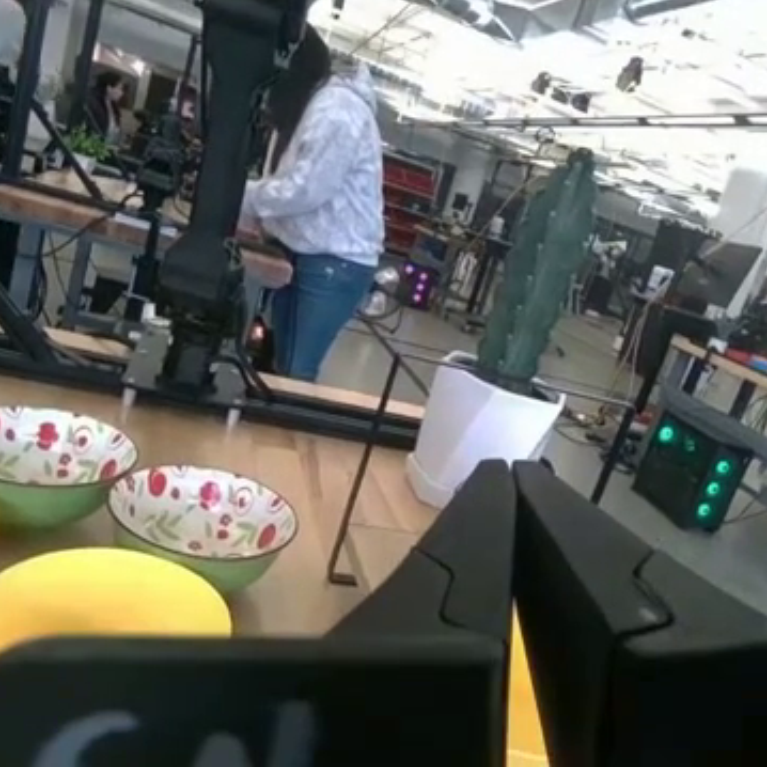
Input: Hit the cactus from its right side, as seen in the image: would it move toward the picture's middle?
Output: Yes
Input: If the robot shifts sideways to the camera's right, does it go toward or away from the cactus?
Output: Toward
